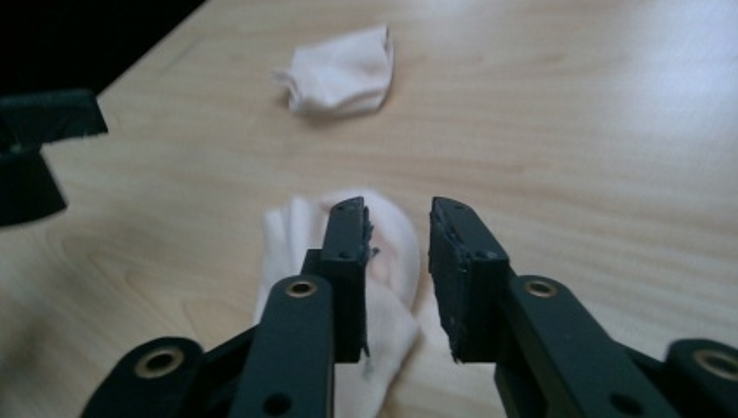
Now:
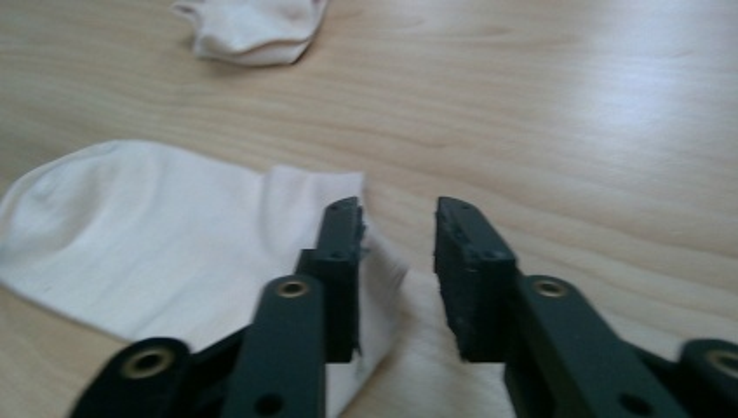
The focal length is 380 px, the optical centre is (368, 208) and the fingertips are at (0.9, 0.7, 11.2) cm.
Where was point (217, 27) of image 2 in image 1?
[311, 88]
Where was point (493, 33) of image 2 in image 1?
[550, 62]
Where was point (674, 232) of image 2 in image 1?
out of view
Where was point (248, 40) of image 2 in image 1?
[338, 97]
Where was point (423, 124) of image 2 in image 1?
[501, 152]
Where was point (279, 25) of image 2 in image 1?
[361, 79]
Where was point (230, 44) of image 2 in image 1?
[325, 102]
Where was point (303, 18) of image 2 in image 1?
[380, 69]
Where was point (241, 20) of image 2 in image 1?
[329, 79]
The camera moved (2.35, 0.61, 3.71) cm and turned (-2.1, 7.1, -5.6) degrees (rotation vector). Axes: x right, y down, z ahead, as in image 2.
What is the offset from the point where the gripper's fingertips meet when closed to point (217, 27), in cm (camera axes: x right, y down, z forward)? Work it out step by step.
Match in image 1: (311, 88)
Lens distortion: small
Without the rotation = (311, 88) rotated by (2.1, -7.1, 5.6) degrees = (274, 62)
Disparity in x = 274 - 217 = 57 px
Pixels from centre = 274 - 368 = -94 px
Depth = (focal length * move right - pixels from centre * move ahead) / disparity = (380 * 2.35 - (-94) * 3.71) / 57 = (893 - (-348.74)) / 57 = 1241.74 / 57 = 21.8 cm
Right of the camera: about -8.8 cm
Down from the camera: about -10.5 cm
From the fingertips = (right, down, depth) - fingertips = (-8.8, -10.5, 21.8) - (0.9, 0.7, 11.2) = (-9.7, -11.2, 10.6) cm
If I closed now, would that point be between the fingertips? no
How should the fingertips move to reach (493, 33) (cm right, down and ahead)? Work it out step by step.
Match in image 1: (550, 62)
Lens distortion: small
Without the rotation = (550, 62) rotated by (2.1, -7.1, 5.6) degrees = (510, 69)
Disparity in y = 69 - 33 = 36 px
Pixels from centre = 69 - 208 = -139 px
Depth = (focal length * move down - pixels from centre * move ahead) / disparity = (380 * 0.61 - (-139) * 3.71) / 36 = (231.8 - (-515.69)) / 36 = 747.49 / 36 = 20.8 cm
Right of the camera = (x - centre x) * depth / focal length = (493 - 368) * 20.8 / 380 = 6.8 cm
Down from the camera = (y - centre y) * depth / focal length = (33 - 208) * 20.8 / 380 = -9.6 cm
From the fingertips = (right, down, depth) - fingertips = (6.8, -9.6, 20.8) - (0.9, 0.7, 11.2) = (5.9, -10.3, 9.6) cm
If I closed now, would that point be between the fingertips? no
